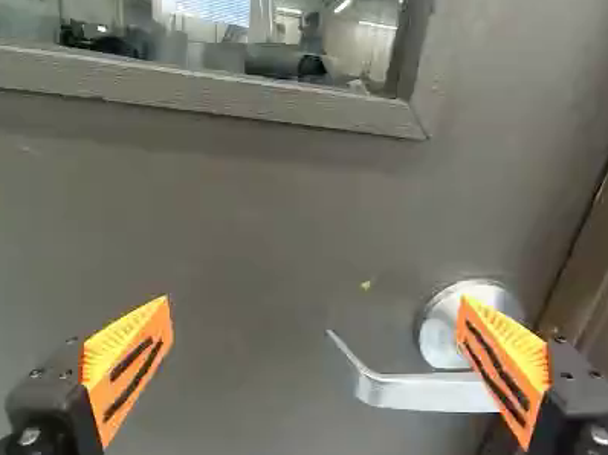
> The door at (191, 237) — depth? Tell me briefly.
In camera coordinates, the door at (191, 237) has a depth of 25.1 centimetres.
> Tell me the distance from the viewpoint to pixel (237, 266). Tell me briefly.
The z-distance from the camera to pixel (237, 266) is 26.1 centimetres.
> Depth to pixel (483, 167), please. Tell me briefly.
From the lens, pixel (483, 167) is about 24.4 centimetres away.
